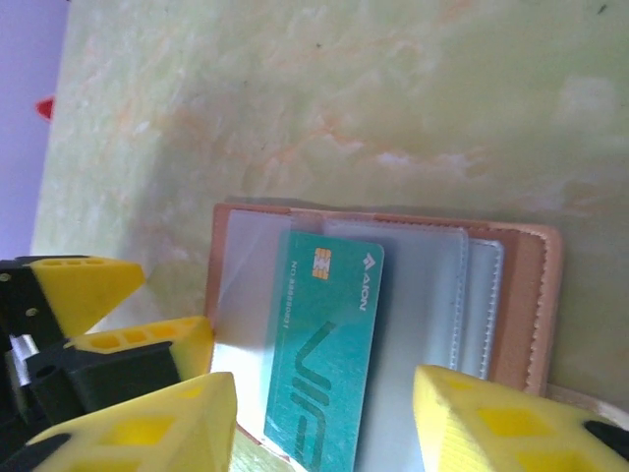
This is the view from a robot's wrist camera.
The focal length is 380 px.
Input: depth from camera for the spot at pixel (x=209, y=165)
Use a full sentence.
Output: Along the camera's viewing axis, the spot at pixel (x=209, y=165) is 22.4 centimetres out.
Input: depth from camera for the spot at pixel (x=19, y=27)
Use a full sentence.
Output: Along the camera's viewing axis, the spot at pixel (x=19, y=27) is 51.9 centimetres out.
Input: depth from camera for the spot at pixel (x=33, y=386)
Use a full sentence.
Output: Along the camera's viewing axis, the spot at pixel (x=33, y=386) is 13.0 centimetres out.
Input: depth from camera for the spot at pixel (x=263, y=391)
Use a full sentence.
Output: Along the camera's viewing axis, the spot at pixel (x=263, y=391) is 16.3 centimetres out.
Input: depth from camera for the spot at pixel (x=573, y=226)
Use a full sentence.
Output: Along the camera's viewing axis, the spot at pixel (x=573, y=226) is 10.1 centimetres out.
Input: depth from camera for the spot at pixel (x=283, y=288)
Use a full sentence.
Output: Along the camera's viewing axis, the spot at pixel (x=283, y=288) is 16.0 centimetres out.
